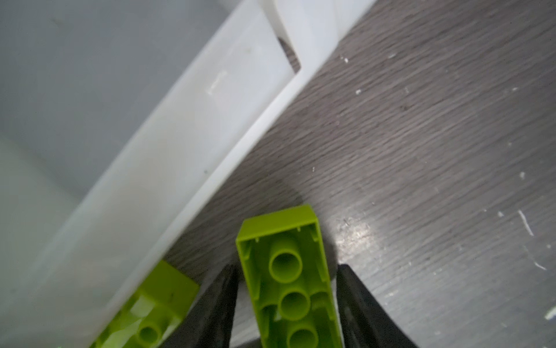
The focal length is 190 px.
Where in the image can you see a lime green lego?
(286, 241)

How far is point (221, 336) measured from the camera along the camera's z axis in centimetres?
7.7

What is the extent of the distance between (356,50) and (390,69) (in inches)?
0.73

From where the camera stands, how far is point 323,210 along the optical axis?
0.097 meters

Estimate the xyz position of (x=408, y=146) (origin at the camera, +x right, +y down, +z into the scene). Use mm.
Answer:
(61, -9, 96)

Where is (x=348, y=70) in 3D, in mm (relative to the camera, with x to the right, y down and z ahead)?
(29, -41, 90)

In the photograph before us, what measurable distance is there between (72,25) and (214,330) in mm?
123

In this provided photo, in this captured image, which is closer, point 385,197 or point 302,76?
point 302,76

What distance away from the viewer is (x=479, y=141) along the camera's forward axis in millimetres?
98

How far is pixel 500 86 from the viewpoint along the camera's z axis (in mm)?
95

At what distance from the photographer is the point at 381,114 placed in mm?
93

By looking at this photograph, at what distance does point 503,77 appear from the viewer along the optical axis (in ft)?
0.311

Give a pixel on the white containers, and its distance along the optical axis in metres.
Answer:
(180, 135), 0.048 metres

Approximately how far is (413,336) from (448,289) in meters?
0.031

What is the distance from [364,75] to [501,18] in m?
0.071

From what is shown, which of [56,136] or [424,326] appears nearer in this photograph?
[56,136]

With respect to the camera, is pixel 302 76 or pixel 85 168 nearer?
pixel 302 76

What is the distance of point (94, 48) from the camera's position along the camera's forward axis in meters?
0.079

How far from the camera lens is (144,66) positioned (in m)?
0.081
